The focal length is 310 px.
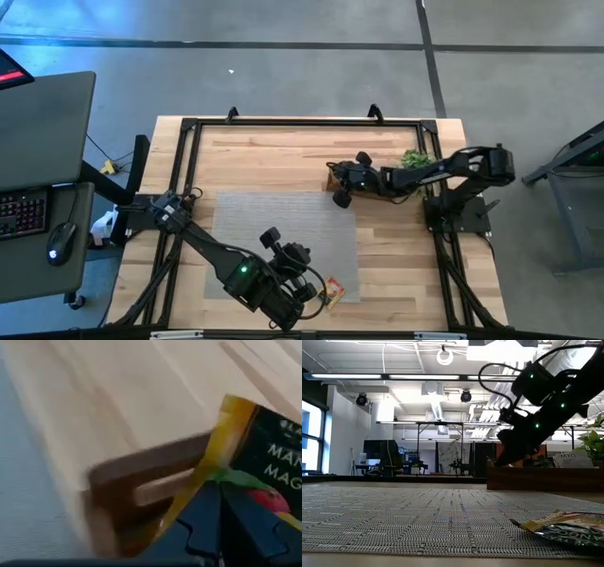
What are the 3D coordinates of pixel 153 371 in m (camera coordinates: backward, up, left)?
(-0.212, 0.057, -0.002)

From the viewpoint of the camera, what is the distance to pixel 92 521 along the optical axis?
6.33 inches

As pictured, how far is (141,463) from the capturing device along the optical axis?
0.391ft

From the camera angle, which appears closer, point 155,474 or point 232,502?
point 232,502

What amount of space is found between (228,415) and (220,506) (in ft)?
0.130

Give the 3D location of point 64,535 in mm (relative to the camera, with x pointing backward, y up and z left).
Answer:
(-159, -39, 41)

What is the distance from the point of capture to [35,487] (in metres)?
0.171

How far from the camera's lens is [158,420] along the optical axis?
0.192 metres

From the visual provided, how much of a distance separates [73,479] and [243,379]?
13.0cm

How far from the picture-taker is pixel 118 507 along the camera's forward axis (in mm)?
136

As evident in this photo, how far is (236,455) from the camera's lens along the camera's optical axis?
0.107 meters

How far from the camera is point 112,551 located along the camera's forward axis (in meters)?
0.153

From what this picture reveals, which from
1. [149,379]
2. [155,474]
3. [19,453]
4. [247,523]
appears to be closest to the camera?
[247,523]

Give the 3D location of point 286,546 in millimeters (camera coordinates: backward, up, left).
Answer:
(-59, -19, -27)

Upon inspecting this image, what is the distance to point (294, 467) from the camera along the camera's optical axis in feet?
0.334

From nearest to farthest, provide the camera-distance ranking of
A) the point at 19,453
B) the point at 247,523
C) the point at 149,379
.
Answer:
the point at 247,523 → the point at 19,453 → the point at 149,379

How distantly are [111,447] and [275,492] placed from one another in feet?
0.344

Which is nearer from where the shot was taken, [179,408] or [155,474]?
[155,474]

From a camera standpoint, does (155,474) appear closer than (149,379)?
Yes

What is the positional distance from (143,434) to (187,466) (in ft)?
0.230

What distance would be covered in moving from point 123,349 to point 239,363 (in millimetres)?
84

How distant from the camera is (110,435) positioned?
187 millimetres

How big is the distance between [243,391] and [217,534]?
156mm
